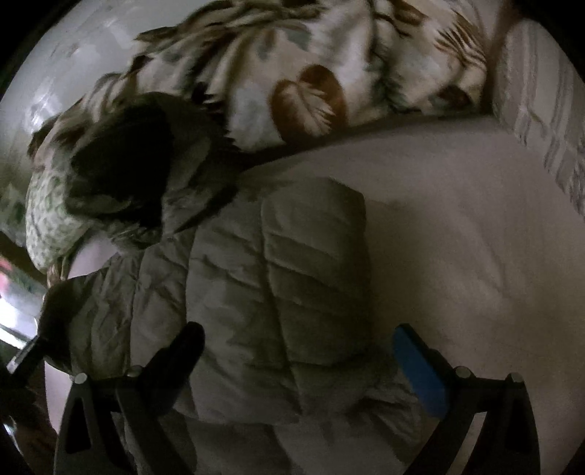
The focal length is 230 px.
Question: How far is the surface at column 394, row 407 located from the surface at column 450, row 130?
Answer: 394mm

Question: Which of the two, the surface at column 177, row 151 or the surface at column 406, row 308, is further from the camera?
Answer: the surface at column 177, row 151

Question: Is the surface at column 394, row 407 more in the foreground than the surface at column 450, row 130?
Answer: yep

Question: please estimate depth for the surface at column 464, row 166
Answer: 225mm

